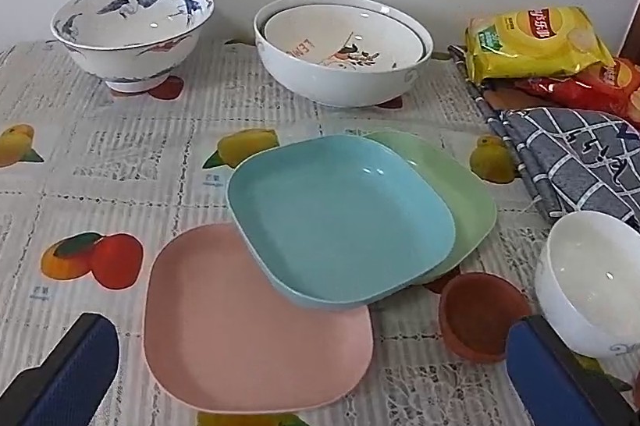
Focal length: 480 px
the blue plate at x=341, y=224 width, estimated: 5.3 inches
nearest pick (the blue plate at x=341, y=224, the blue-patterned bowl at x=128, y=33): the blue plate
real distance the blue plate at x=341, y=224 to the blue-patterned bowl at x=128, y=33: 14.8 inches
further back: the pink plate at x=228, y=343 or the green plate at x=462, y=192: the green plate
